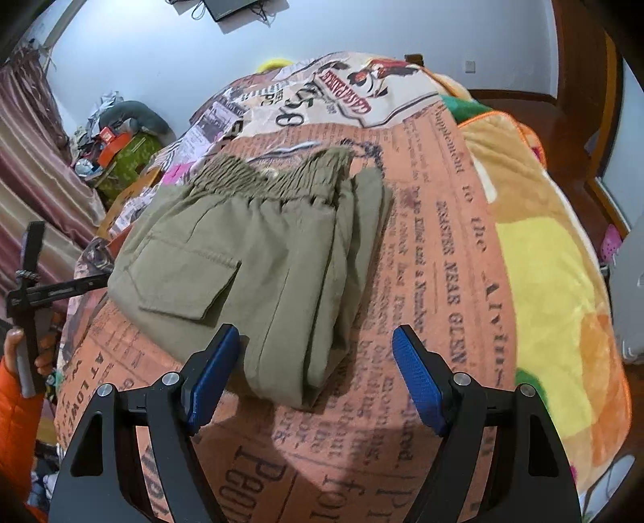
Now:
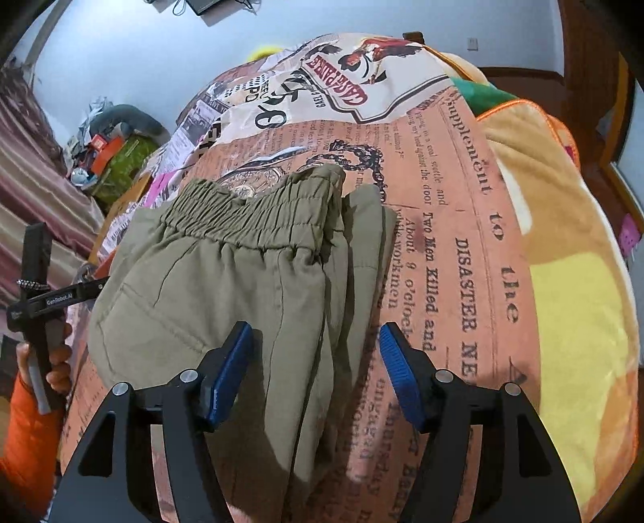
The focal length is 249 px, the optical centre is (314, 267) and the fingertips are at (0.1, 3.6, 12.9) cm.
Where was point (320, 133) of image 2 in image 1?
[332, 132]
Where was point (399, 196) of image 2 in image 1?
[395, 175]
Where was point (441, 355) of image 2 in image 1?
[429, 269]
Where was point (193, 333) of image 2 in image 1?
[225, 253]
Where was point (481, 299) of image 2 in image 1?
[457, 237]
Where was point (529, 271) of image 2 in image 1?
[493, 222]
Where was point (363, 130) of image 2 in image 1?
[367, 133]
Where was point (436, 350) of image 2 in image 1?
[425, 265]
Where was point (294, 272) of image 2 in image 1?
[312, 210]
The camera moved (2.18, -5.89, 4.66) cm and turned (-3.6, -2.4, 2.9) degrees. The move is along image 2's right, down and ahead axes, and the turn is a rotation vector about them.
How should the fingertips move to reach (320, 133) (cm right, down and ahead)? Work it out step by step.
Same point in image 1: (332, 132)
Lens distortion: too large to triangulate
Depth ~ 26.1 cm
Right of the camera ~ 0.6 cm
Down from the camera ~ -15.6 cm
Offset = (right, down, depth) - fingertips = (0.6, -15.6, 26.1) - (0.1, 3.6, 12.9) = (0.5, -19.2, 13.2) cm
Is that point where the fingertips would close? no
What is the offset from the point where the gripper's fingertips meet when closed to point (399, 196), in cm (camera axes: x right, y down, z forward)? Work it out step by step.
Same point in image 1: (395, 175)
Lens distortion: too large to triangulate
Depth ~ 17.9 cm
Right of the camera ~ 6.6 cm
Down from the camera ~ -5.5 cm
Offset = (right, down, depth) - fingertips = (6.6, -5.5, 17.9) - (0.1, 3.6, 12.9) = (6.5, -9.1, 5.0) cm
Is that point where the fingertips would close? no
